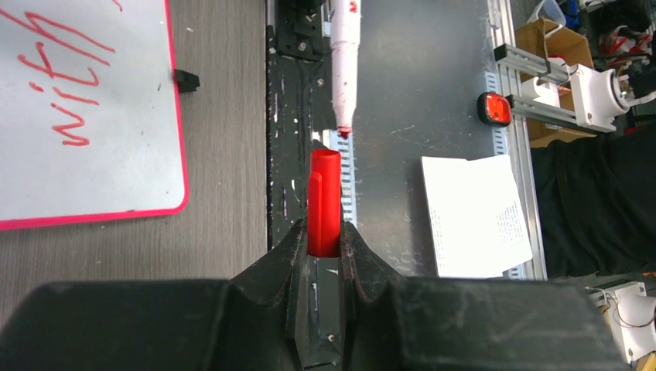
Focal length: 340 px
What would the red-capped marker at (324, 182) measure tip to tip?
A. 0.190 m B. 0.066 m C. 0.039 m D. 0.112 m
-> C
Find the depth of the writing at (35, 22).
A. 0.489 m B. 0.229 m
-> B
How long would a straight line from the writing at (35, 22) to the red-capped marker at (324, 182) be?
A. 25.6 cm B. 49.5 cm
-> A
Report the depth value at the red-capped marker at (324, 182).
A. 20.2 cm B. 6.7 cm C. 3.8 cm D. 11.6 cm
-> D
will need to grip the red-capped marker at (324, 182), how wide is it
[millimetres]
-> 11 mm
